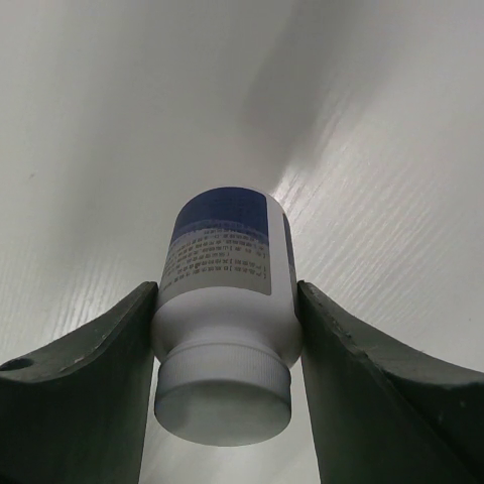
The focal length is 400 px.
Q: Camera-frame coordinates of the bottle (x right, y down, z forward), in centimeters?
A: (-0.1, 2.4, 10.7)
